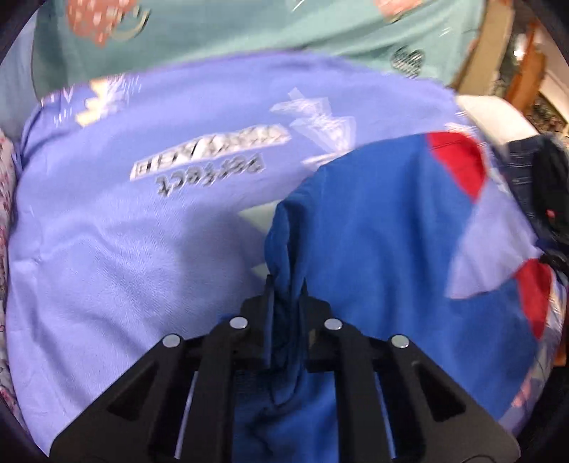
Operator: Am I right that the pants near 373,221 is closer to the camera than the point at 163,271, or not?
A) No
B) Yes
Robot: A) No
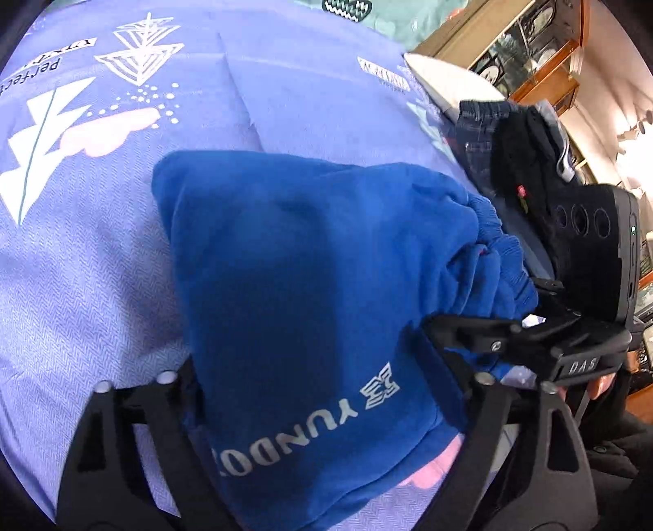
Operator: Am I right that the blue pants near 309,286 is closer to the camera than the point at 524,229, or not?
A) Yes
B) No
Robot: A) Yes
